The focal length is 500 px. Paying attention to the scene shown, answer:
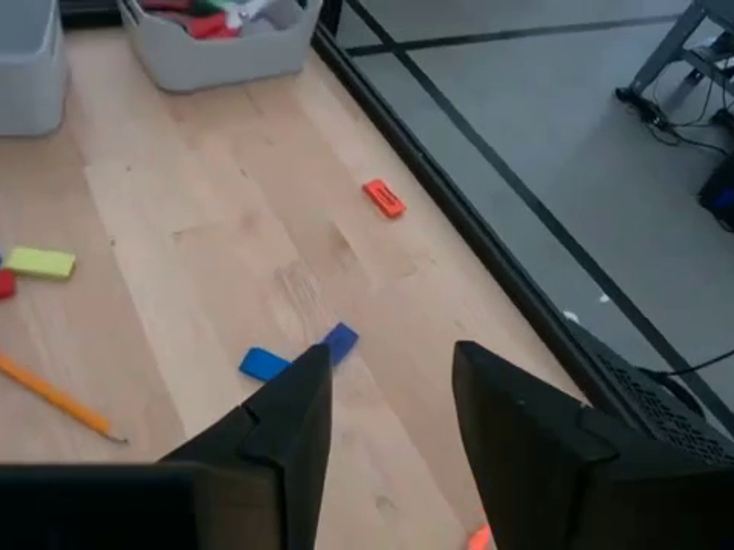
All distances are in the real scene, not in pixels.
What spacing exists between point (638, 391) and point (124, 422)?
752 mm

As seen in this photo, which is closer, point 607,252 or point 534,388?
point 534,388

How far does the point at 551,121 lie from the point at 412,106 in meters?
0.675

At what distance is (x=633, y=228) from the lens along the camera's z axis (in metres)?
1.975

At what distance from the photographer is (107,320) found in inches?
13.94

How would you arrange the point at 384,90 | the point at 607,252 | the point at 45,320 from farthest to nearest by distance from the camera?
the point at 384,90
the point at 607,252
the point at 45,320

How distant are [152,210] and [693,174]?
254.7 cm

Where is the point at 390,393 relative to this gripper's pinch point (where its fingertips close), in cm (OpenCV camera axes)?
(1.3, 7.2, 27.0)

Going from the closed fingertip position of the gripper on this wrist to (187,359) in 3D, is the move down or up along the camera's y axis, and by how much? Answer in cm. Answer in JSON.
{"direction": "down", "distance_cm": 4.3}

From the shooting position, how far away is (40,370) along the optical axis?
0.322 m

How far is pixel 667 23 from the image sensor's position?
128.32 inches

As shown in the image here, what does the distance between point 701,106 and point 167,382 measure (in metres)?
3.193

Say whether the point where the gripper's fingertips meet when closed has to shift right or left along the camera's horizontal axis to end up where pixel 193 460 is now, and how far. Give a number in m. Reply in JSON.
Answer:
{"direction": "left", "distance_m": 0.025}

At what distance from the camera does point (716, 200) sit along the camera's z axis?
2.140 m

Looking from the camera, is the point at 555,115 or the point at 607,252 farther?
the point at 555,115

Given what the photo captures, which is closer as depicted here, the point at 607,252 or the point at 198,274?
the point at 198,274

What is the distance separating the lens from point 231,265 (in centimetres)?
40.9

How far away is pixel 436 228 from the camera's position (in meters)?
0.491

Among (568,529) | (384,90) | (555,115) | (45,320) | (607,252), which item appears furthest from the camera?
(555,115)

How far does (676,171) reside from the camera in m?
2.279

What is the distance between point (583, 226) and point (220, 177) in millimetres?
1738

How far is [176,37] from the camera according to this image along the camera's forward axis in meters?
0.462

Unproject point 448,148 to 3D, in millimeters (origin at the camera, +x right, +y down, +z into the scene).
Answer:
(322, -501, 1984)

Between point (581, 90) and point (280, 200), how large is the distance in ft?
8.195

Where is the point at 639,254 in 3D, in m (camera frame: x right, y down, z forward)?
(1.020, -0.077, 1.894)

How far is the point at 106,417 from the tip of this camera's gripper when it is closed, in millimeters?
283

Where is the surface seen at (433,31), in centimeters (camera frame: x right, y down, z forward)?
(33.2, -123.1, 250.7)
